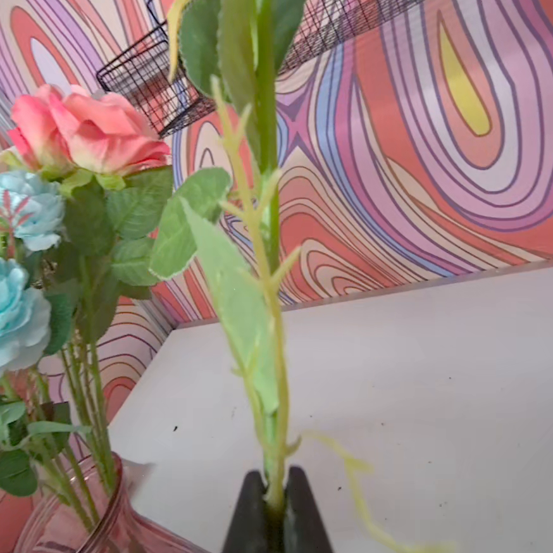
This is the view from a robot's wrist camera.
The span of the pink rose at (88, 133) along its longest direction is 3.8 inches.
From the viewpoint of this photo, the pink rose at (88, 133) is 11.1 inches away.
